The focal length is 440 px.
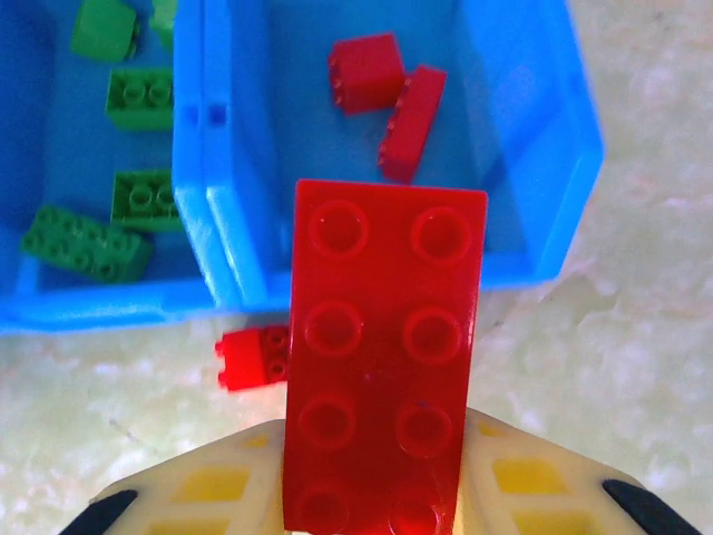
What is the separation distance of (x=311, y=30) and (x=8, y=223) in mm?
226

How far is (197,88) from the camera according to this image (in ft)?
0.556

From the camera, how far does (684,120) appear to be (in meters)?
0.293

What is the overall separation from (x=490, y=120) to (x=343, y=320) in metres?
0.218

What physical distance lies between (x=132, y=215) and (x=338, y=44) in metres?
0.162

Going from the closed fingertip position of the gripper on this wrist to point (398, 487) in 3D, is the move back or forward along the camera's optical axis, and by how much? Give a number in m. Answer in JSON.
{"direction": "back", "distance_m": 0.020}

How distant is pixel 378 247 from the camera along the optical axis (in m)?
0.070

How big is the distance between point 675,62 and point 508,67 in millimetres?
173

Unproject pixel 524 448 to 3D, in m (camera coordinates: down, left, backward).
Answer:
(0.031, -0.028, -0.073)

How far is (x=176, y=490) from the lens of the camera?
6.3cm

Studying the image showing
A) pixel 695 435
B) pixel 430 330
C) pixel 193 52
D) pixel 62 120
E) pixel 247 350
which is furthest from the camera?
pixel 62 120

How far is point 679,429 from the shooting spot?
24.7 cm

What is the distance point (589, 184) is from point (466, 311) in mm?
133

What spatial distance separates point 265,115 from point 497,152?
13.3cm

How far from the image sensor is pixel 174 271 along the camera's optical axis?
10.41 inches

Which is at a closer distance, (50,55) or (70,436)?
(70,436)

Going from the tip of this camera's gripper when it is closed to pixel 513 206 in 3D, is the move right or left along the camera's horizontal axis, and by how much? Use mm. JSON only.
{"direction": "right", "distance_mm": 79}

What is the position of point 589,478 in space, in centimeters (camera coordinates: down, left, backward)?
(3.1, -3.4, -6.4)

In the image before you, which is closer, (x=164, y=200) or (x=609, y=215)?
(x=164, y=200)

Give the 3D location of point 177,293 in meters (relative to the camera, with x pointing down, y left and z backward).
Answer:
(0.012, 0.087, -0.208)

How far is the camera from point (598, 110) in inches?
11.58

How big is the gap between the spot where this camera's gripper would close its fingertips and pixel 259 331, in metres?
0.148

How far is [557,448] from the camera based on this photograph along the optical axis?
7.1cm

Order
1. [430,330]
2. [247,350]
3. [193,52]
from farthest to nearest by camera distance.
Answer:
1. [247,350]
2. [193,52]
3. [430,330]

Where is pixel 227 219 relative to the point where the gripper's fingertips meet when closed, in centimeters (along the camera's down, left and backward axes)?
(-5.6, 5.3, -7.7)

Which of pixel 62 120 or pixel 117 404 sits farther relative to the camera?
pixel 62 120

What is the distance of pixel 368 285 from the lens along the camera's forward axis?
2.77 inches
